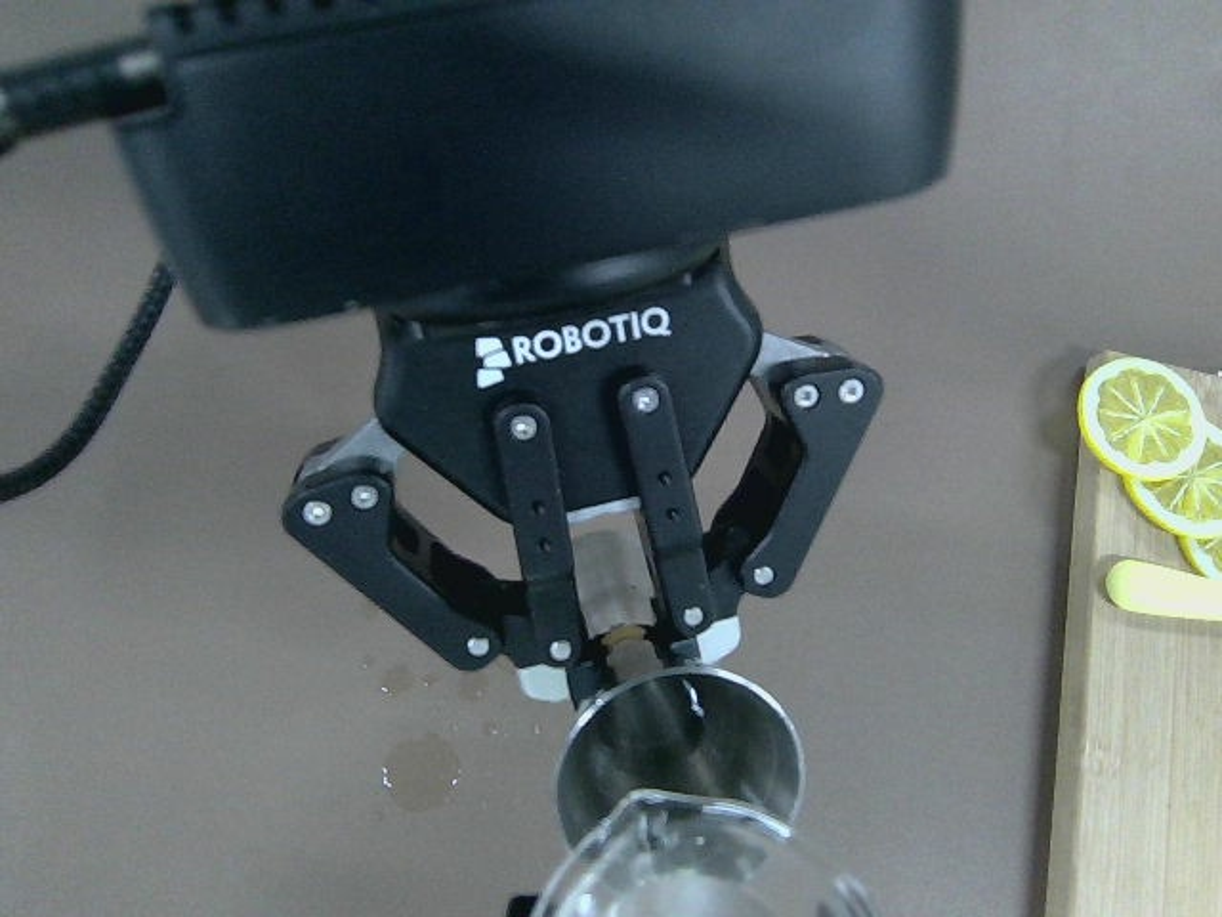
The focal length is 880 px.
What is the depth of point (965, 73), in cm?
45.9
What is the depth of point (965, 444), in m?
0.41
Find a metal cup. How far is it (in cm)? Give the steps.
Position in the image: (694, 730)
Edges: (561, 762), (797, 739)
Size in pixels = sqrt((797 - 561)^2 + (762 - 739)^2) = 237 px
Actual size: about 5.1 cm
Depth = focal length * actual size / size in pixels = 880 * 5.1 / 237 = 18.9 cm
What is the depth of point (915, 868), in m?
0.37
